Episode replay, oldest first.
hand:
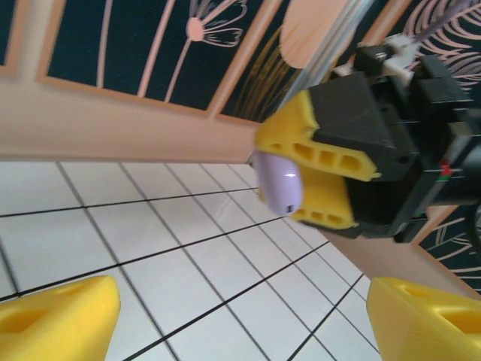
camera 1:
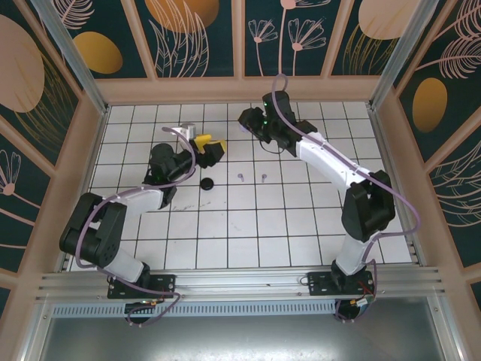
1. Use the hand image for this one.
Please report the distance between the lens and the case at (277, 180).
It's about 16 centimetres away.
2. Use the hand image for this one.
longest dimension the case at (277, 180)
Approximately 4 centimetres.
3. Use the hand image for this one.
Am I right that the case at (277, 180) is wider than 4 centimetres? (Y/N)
N
